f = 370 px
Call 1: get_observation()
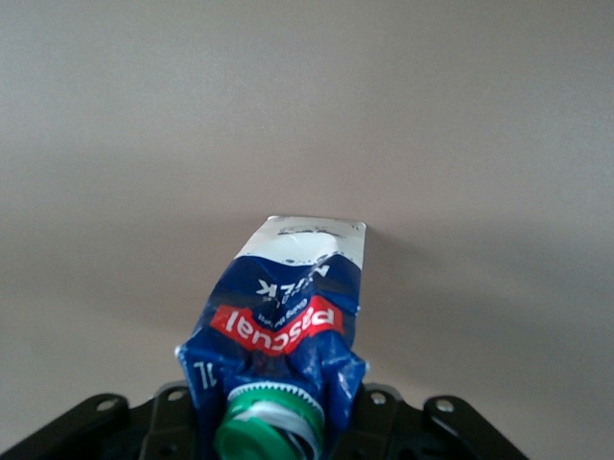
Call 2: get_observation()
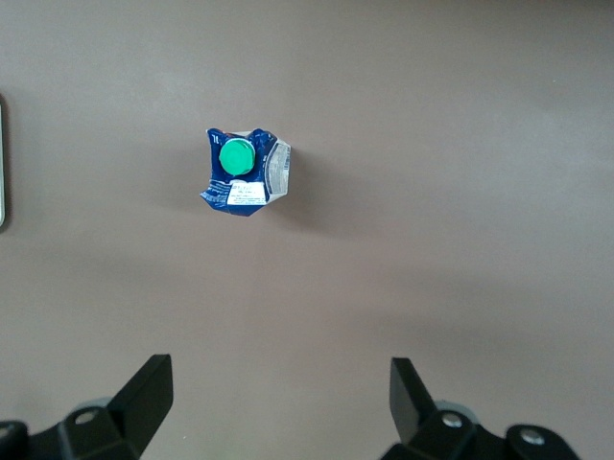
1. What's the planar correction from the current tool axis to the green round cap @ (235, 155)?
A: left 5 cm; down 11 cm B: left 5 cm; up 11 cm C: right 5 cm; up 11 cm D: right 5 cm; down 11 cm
B
